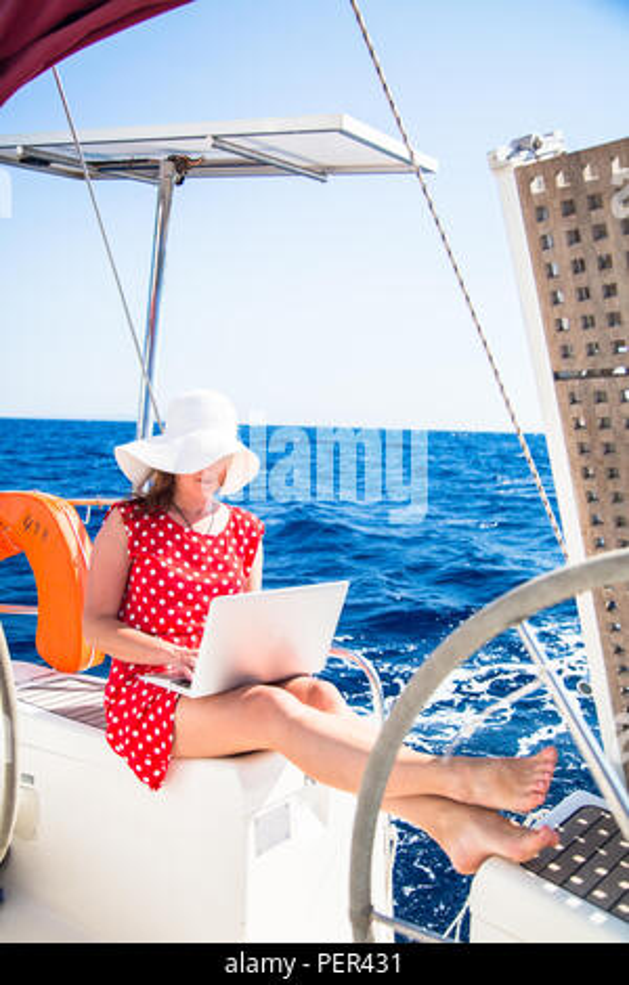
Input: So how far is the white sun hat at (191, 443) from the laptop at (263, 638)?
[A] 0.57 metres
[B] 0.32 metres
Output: A
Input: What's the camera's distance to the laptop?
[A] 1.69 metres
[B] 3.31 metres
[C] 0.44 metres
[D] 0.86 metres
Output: B
